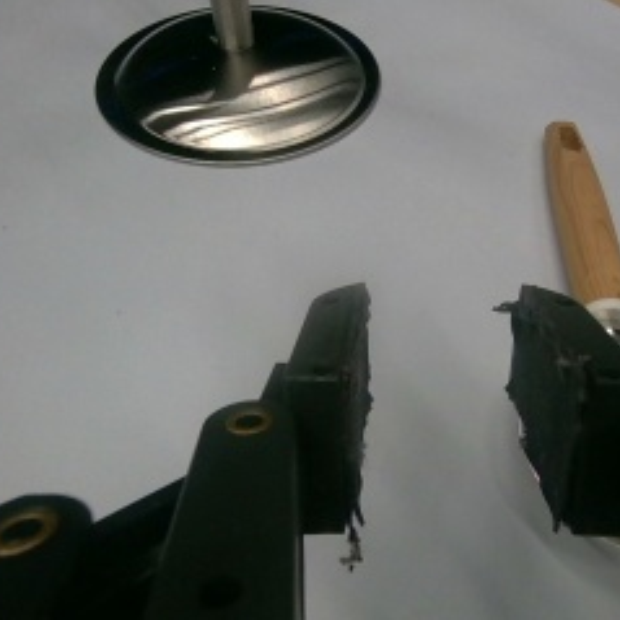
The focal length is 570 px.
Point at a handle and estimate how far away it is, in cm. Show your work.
Position in the image: (590, 252)
Edges: (558, 235), (610, 220)
Size in the image = sqrt((610 - 558)^2 + (235 - 220)^2) = 54 px
Actual size: about 2.1 cm
Distance = focal length * actual size / size in the image = 570 * 2.1 / 54 = 22.2 cm
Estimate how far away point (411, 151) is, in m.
0.27
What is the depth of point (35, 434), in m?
0.18
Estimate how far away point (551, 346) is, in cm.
8.5
